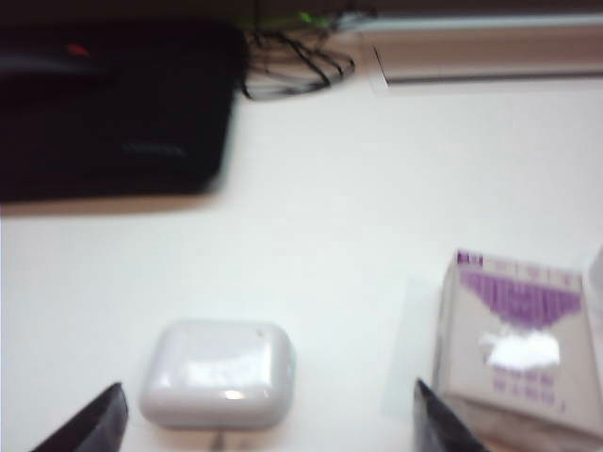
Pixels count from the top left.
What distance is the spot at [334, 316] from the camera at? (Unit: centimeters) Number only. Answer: 19.6
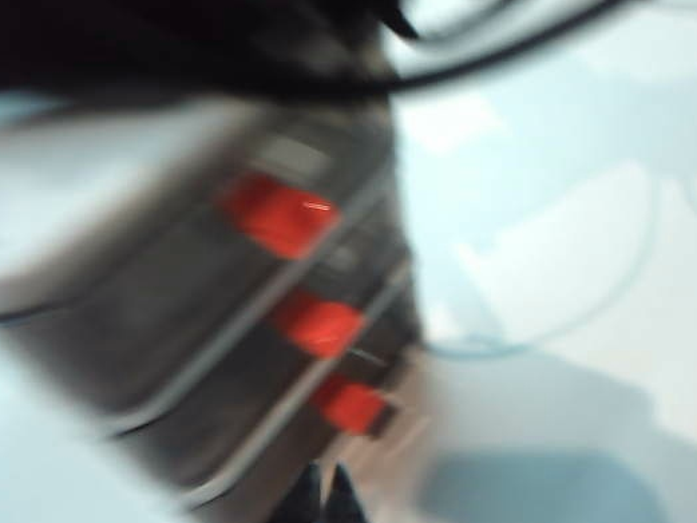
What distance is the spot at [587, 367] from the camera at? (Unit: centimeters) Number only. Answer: 24.3
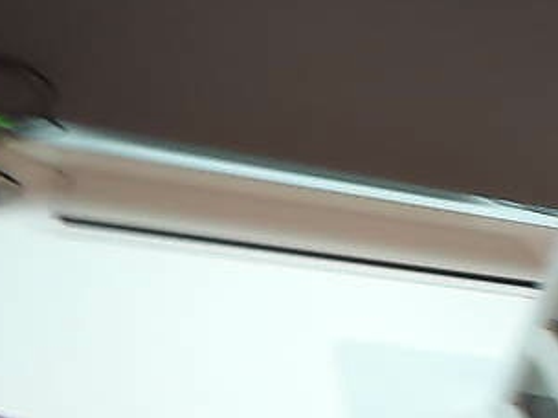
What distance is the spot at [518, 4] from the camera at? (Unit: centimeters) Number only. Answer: 62.9
